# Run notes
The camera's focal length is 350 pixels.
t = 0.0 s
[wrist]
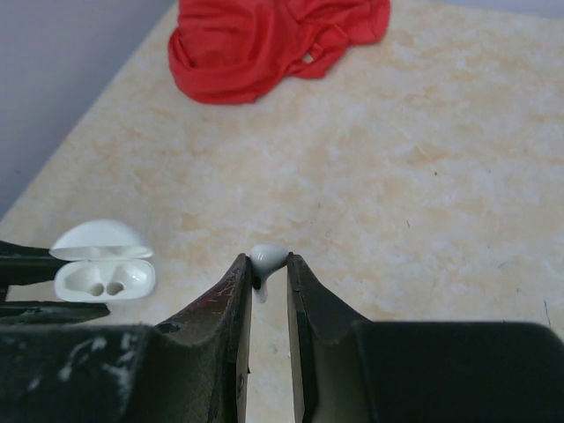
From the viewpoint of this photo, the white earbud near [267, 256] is 5 inches away.
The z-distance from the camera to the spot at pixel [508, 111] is 16 inches.
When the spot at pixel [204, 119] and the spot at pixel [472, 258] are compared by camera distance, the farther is the spot at pixel [204, 119].
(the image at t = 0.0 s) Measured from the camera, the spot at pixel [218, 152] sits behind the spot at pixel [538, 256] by 6 inches.
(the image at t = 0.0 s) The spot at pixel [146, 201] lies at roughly 20 inches from the camera.
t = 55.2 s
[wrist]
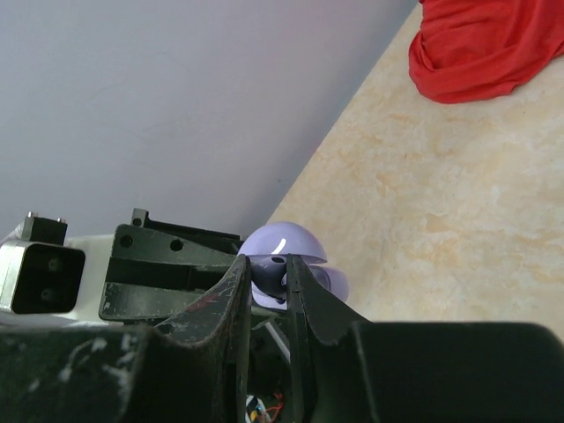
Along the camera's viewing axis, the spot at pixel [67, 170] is 23 inches out.
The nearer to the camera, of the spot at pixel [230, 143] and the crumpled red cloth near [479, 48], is the crumpled red cloth near [479, 48].
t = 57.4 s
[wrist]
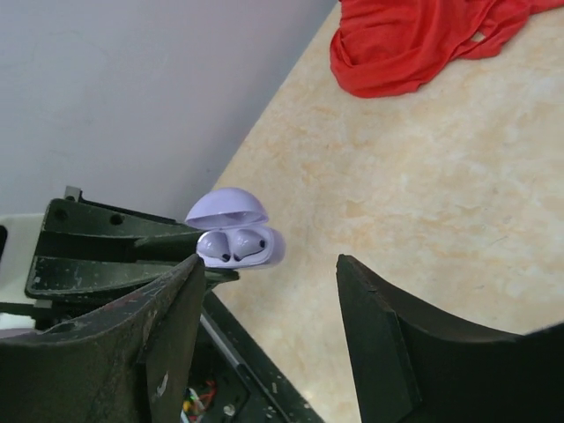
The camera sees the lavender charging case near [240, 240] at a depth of 7 inches.
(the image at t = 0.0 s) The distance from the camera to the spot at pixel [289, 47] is 20 inches.
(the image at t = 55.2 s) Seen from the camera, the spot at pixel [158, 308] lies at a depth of 8 inches.
